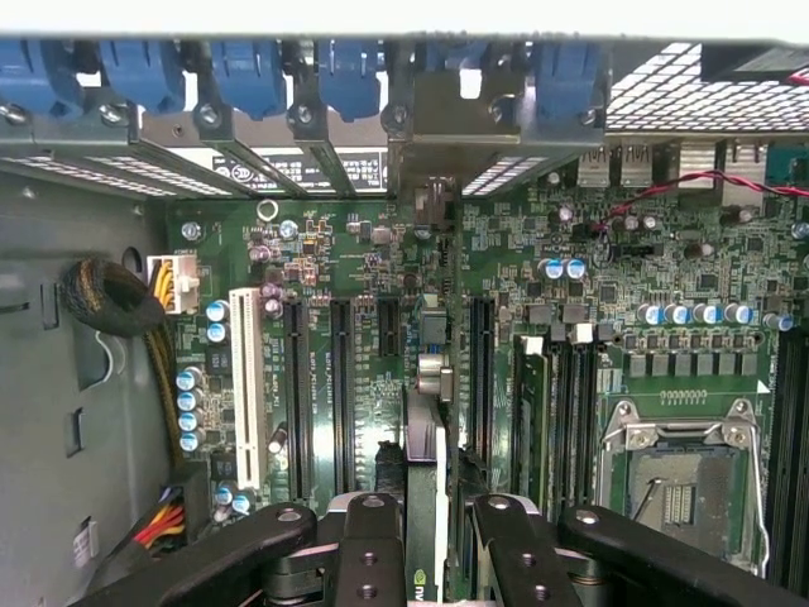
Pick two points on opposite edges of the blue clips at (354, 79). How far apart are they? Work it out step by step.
Physical size ≈ 1.1 cm
Endpoints: (319, 81), (376, 79)
Size in the image = √((376 - 319)² + (81 - 79)²) = 57 px
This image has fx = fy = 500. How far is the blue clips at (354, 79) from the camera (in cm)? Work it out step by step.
Distance = focal length × physical size / size in the image = 500 × 1.1 / 57 = 9.6 cm
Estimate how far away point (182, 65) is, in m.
0.10
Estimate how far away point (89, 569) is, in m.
0.17
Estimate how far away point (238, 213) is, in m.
0.21
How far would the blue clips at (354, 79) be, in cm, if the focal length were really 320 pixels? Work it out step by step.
Distance = focal length × physical size / size in the image = 320 × 1.1 / 57 = 6.2 cm
